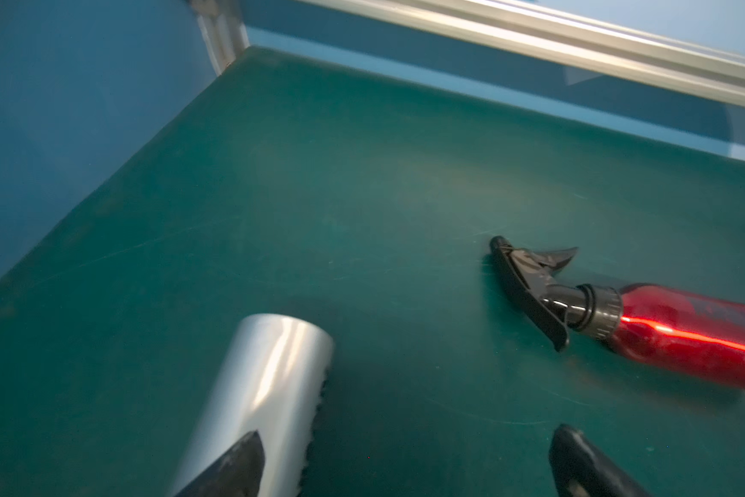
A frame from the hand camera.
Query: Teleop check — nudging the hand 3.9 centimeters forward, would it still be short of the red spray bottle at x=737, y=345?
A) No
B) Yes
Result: B)
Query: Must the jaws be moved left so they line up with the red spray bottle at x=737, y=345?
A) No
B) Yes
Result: A)
